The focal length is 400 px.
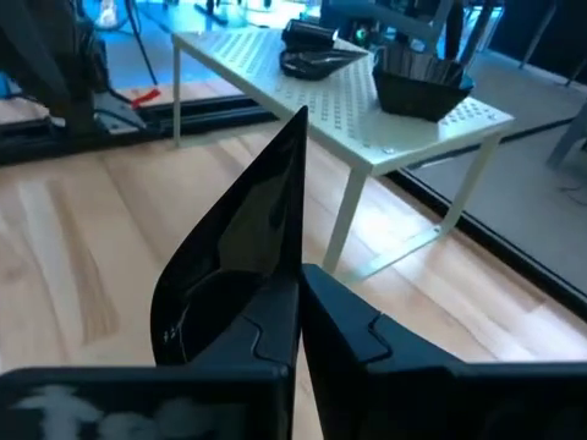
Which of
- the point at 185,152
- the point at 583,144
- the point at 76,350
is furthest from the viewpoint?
the point at 583,144

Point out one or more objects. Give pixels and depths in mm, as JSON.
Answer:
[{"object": "black leaf-shaped mini plate", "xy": [240, 249], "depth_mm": 117}]

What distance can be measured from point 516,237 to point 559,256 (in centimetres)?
20.4

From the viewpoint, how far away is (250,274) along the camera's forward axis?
4.59 inches

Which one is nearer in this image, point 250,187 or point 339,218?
point 250,187

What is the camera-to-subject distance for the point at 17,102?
1.814ft

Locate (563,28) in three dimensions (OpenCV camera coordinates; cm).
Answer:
(275.3, -196.0, 419.9)

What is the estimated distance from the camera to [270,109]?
0.35 m

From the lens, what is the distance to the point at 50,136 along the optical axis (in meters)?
0.48

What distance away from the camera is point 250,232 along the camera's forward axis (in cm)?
11.5

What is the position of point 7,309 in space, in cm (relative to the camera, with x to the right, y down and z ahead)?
(-23.3, 7.4, 30.8)

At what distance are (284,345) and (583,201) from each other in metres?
3.04

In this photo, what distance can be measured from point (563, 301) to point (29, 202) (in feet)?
1.91

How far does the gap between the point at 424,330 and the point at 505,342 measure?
0.258ft

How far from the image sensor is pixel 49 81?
0.12 metres

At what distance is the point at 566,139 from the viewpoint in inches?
109.06

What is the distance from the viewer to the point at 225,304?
0.12m

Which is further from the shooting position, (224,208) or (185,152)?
(185,152)
